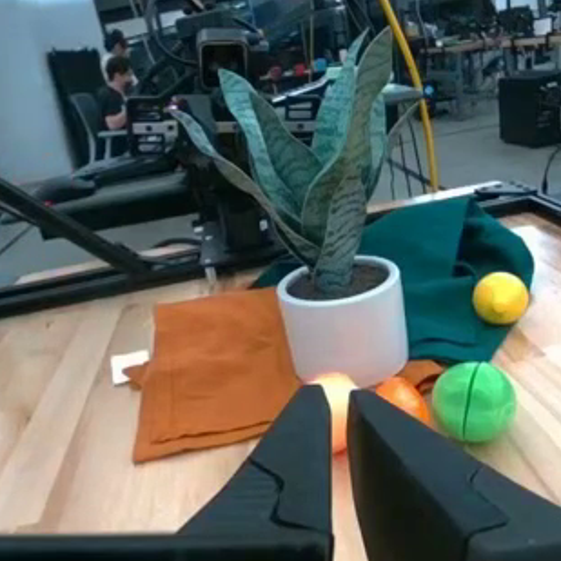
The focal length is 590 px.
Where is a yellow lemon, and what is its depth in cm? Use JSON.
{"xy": [501, 291], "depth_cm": 48.5}
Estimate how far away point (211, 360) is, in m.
0.506
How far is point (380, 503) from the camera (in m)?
0.081
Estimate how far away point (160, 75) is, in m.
0.608
